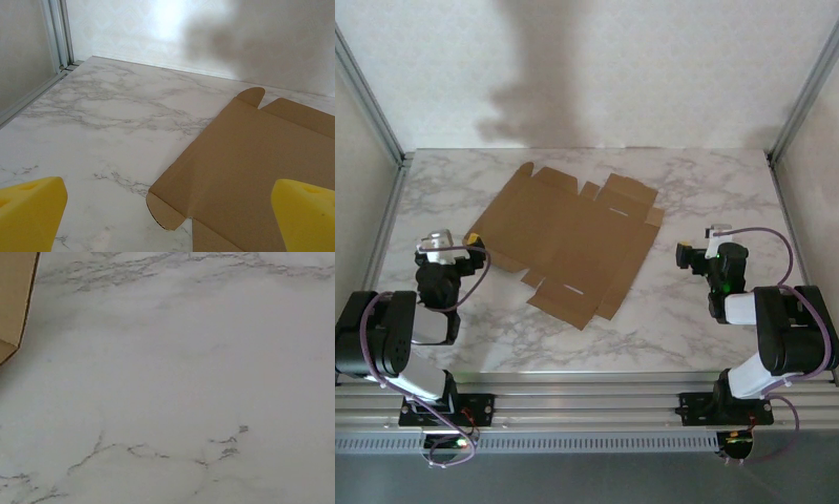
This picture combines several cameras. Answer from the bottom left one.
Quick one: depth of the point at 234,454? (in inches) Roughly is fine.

7 in

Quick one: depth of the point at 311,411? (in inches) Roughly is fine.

7 in

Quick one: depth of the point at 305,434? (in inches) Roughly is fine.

7 in

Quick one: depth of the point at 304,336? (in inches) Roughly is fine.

8 in

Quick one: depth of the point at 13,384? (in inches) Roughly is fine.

8 in

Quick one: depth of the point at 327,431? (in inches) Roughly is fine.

7 in

